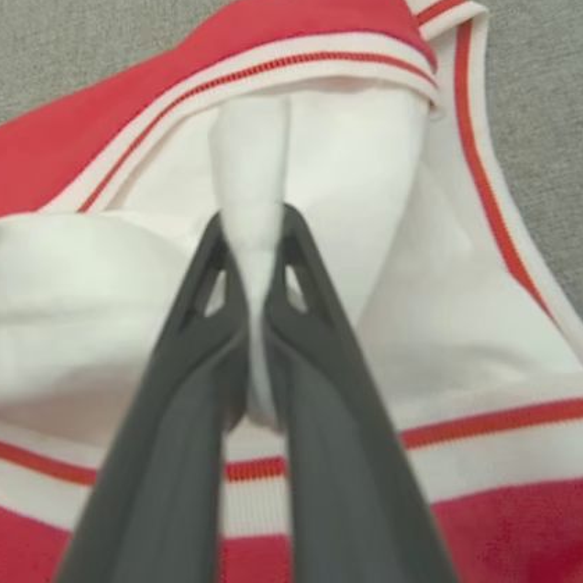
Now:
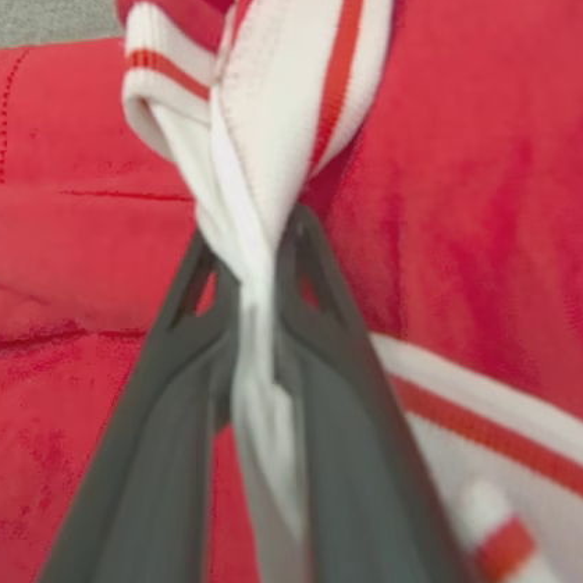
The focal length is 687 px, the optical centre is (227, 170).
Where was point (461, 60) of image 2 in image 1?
out of view
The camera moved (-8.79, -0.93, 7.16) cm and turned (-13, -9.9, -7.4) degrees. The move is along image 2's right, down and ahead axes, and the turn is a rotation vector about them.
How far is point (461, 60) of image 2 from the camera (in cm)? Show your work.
Same point in image 1: out of view, so can't triangulate
Depth by eye ≈ 11.3 cm
